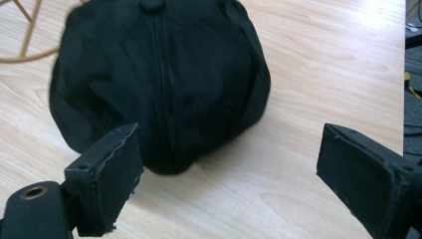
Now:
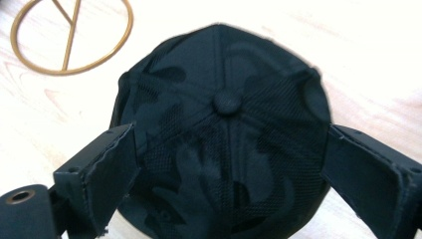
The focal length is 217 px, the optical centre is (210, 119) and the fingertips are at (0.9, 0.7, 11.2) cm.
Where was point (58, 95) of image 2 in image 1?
[14, 79]
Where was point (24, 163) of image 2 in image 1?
out of view
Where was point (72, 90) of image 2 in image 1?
[29, 73]
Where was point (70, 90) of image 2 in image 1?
[27, 74]
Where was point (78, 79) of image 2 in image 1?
[35, 64]
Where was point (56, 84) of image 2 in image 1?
[12, 70]
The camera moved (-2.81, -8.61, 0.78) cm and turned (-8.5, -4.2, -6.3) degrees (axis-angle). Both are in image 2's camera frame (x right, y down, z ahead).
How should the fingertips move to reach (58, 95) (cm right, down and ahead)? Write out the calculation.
Same point in image 1: (14, 79)
Lens distortion: small
Corrected for the turn = (14, 79) rotated by (8.5, 4.2, 6.3) degrees = (40, 28)
Shift in y = 28 - 95 = -67 px
Pixels from centre = 28 - 119 = -91 px
Depth = (focal length * move down - pixels from centre * move ahead) / shift = (217 * (-8.61) - (-91) * 0.78) / (-67) = (-1868.37 - (-70.98)) / (-67) = -1797.39 / (-67) = 26.8 cm
Right of the camera ~ -19.0 cm
Down from the camera ~ -3.0 cm
From the fingertips = (right, down, depth) - fingertips = (-19.0, -3.0, 26.8) - (0.9, 0.7, 11.2) = (-19.9, -3.7, 15.6) cm
Between the fingers? no
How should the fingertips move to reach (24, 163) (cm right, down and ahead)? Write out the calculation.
Same point in image 1: out of view, so can't triangulate
Estimated depth ~ 23.5 cm
Right of the camera ~ -20.4 cm
Down from the camera ~ 4.9 cm
From the fingertips = (right, down, depth) - fingertips = (-20.4, 4.9, 23.5) - (0.9, 0.7, 11.2) = (-21.3, 4.2, 12.3) cm
Between the fingers? no
